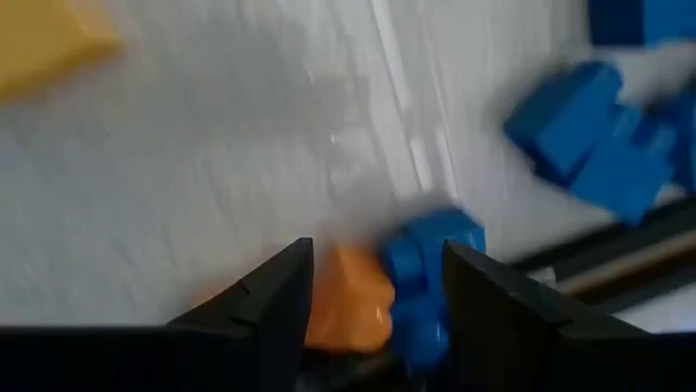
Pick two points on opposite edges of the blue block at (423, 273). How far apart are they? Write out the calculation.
Physical size ≈ 9.8 cm
Endpoints: (394, 350), (448, 208)
Size in pixels = √((448 − 394)² + (350 − 208)²) = 152 px
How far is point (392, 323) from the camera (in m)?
0.208
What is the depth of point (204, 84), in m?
0.172
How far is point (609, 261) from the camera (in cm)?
25.7
